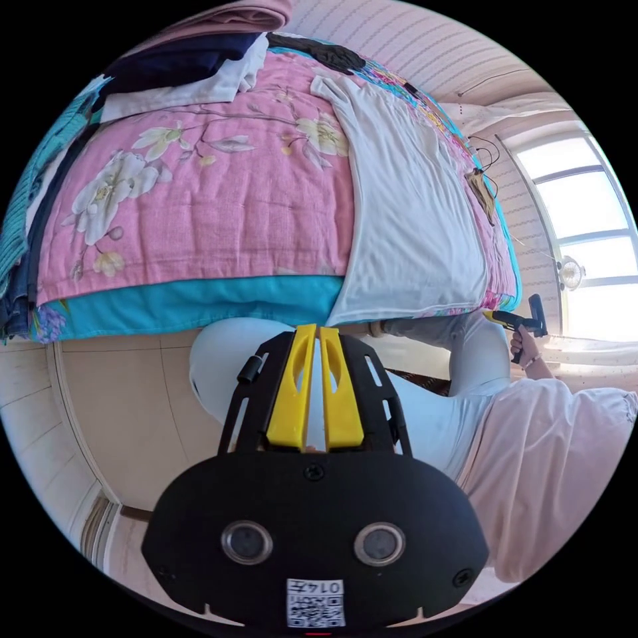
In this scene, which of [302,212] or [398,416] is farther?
[302,212]

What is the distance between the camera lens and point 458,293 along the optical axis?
35.0 centimetres

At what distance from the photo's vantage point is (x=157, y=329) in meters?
0.17

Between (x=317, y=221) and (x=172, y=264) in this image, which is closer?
(x=172, y=264)

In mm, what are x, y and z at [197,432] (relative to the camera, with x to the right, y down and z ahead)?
(-470, 405, 552)

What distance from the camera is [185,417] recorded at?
53.3 cm

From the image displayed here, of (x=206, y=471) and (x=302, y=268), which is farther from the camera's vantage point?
(x=302, y=268)

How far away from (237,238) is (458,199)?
521mm

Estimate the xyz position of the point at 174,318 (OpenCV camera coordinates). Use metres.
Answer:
(-0.166, -0.008, 0.174)

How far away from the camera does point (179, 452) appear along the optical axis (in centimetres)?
50.8

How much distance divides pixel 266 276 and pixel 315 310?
0.07 meters

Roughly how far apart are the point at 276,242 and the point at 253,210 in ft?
0.14

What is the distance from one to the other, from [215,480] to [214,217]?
19.3 centimetres

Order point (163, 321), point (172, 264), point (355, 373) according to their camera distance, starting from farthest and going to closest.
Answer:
point (163, 321)
point (172, 264)
point (355, 373)

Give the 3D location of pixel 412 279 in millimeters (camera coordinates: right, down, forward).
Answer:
(141, -71, 265)

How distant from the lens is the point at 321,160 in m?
0.18

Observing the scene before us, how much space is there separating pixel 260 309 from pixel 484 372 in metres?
0.49

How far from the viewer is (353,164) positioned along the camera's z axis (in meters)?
0.20

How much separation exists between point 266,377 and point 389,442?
5.8 cm

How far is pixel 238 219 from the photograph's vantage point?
15.2cm

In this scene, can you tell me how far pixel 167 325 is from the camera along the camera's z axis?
17.6 centimetres

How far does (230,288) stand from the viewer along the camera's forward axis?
0.567ft

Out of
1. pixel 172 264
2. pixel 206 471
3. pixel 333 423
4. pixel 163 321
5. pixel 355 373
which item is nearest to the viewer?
pixel 206 471
